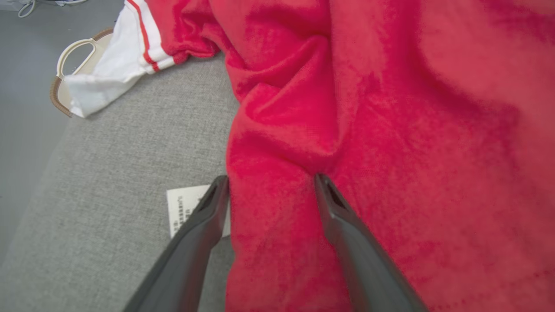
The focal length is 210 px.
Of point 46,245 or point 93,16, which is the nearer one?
point 46,245

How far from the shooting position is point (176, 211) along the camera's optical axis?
0.103m

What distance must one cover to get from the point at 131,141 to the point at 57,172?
6.0 cm

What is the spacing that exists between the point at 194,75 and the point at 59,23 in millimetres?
1239

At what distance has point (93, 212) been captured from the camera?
0.383ft

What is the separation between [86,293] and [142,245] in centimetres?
4.0

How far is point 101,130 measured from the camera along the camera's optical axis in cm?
13.5

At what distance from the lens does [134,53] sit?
0.140 metres

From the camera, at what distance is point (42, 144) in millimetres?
652

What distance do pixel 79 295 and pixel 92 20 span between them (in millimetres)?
1166

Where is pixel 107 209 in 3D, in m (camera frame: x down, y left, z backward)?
(0.025, 0.093, -0.115)

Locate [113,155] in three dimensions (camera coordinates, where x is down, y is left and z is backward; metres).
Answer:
(-0.006, 0.097, -0.126)

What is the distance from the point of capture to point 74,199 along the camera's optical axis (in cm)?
12.3

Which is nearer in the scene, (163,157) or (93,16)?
(163,157)

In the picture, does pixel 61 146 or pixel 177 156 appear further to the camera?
pixel 61 146

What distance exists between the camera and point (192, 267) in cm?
6.3

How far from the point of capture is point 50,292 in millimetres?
109
